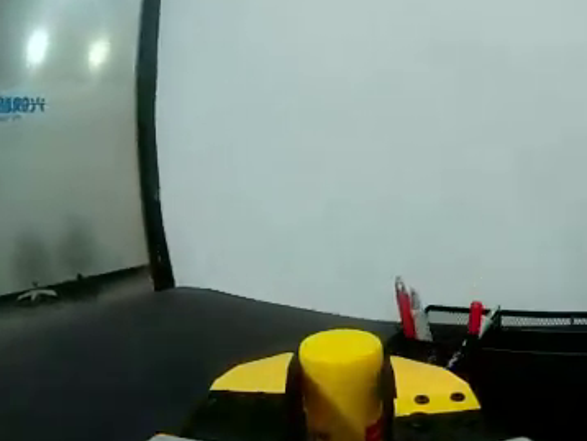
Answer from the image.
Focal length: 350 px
The spot at pixel column 517, row 317 appears at a camera distance of 25 centimetres.
The spot at pixel column 364, row 254 has a depth from the camera of 55 centimetres.
From the lens, the spot at pixel column 341, row 45 is about 52 centimetres away.
In terms of distance to the camera, between the spot at pixel column 164, row 131 and the spot at pixel column 566, row 43 the larger belongs to the spot at pixel column 164, row 131.
The depth of the spot at pixel column 333, row 118 is 55 centimetres.
The distance from the camera to the spot at pixel column 566, row 241 is 35 centimetres.
Measured in 3D, the distance from the spot at pixel column 333, row 118 to the spot at pixel column 517, row 317 is 42 centimetres.
